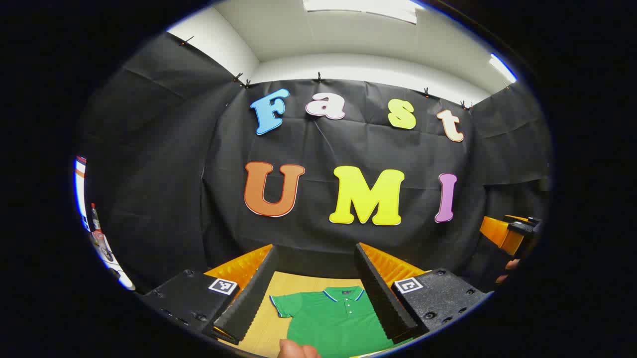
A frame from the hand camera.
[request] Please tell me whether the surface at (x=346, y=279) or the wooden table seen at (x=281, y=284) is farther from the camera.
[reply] the surface at (x=346, y=279)
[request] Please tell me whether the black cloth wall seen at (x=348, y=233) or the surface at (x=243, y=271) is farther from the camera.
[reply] the black cloth wall seen at (x=348, y=233)
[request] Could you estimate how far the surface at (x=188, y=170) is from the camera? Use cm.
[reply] 62.9 centimeters
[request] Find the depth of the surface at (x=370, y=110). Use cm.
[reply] 81.8 centimeters
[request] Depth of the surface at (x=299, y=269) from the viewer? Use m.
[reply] 0.633 meters
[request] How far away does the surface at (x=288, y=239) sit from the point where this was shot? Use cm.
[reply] 66.2 centimeters
